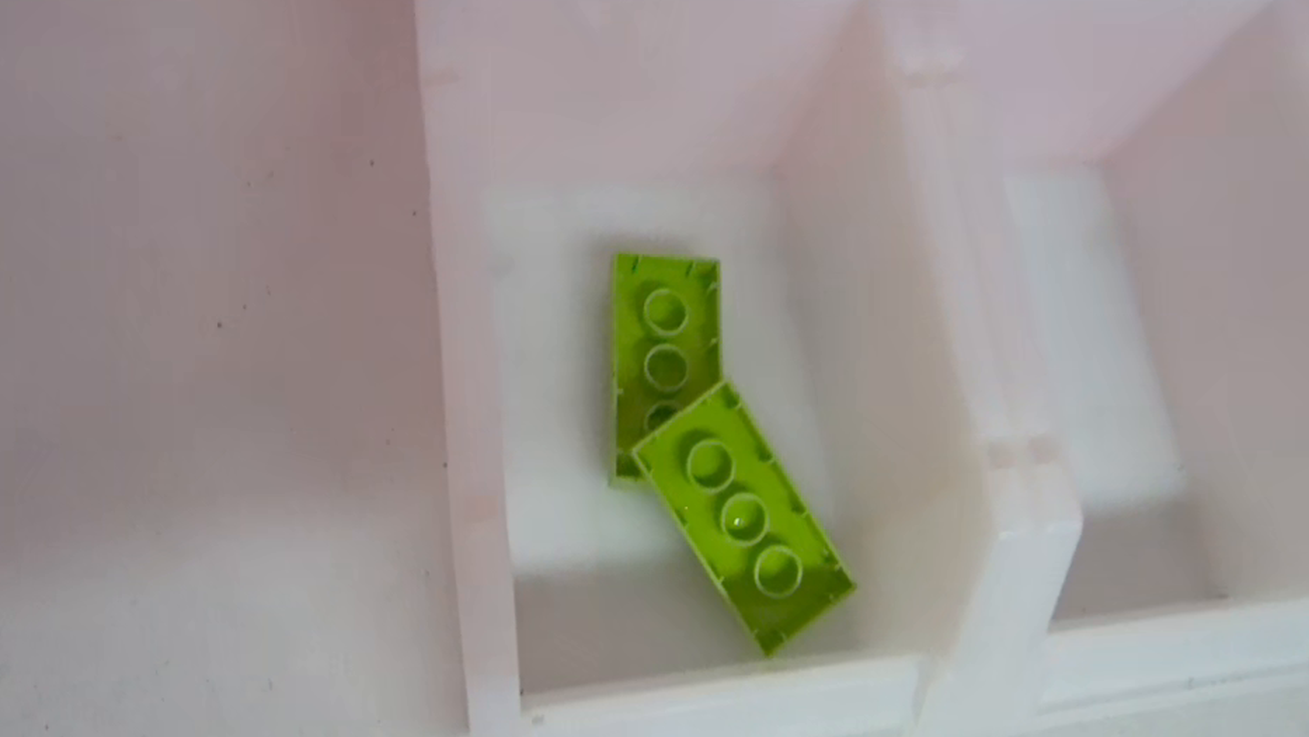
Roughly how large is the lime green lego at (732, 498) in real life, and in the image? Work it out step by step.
Actual span ≈ 6.4 cm
Opposite edges: (677, 412), (811, 623)
Span in pixels = √((811 - 677)² + (623 - 412)²) = 250 px
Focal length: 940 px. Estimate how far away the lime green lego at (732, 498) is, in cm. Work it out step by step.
Distance from the camera = focal length · actual span / span in pixels = 940 · 6.4 / 250 = 24.1 cm
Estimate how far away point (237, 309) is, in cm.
26.2
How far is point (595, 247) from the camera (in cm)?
28.3
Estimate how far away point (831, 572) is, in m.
0.256
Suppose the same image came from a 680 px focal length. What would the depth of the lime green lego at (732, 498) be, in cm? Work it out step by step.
Distance from the camera = focal length · actual span / span in pixels = 680 · 6.4 / 250 = 17.4 cm
